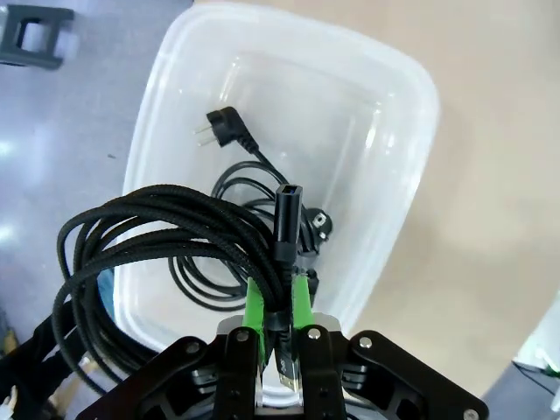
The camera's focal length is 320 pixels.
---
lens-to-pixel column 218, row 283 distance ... 15 in
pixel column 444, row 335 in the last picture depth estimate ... 14 in
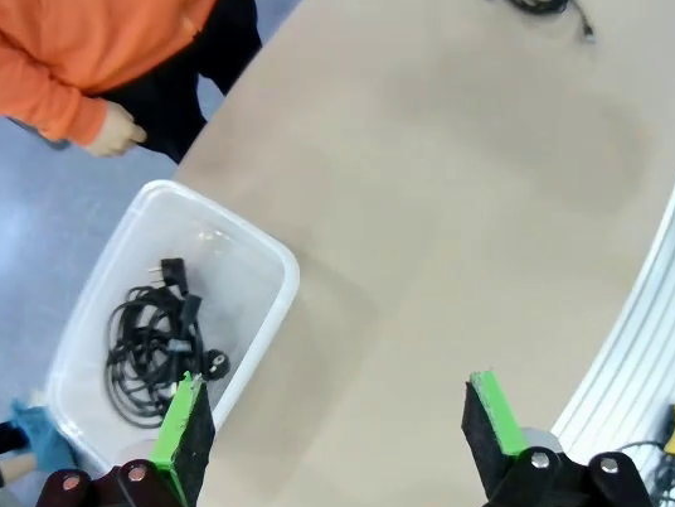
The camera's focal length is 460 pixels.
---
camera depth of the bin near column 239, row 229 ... 18 in
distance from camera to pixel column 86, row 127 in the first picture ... 51 in
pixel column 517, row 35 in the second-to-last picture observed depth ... 10 in
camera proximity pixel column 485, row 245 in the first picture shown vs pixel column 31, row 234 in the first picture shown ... pixel column 485, row 245 in the first picture shown
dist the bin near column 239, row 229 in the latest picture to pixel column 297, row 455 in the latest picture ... 11 in
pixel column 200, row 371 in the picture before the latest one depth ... 4 in
